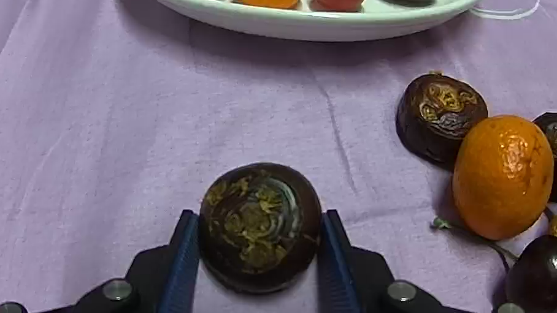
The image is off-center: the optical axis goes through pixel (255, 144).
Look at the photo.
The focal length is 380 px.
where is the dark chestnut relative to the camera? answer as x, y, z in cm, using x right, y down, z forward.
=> (0.1, 3.0, 10.5)
